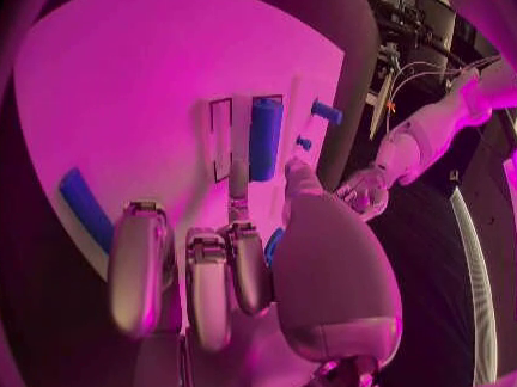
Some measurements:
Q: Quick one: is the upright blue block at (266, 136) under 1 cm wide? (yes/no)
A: no
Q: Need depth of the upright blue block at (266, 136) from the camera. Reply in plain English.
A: It's about 13.0 cm away.
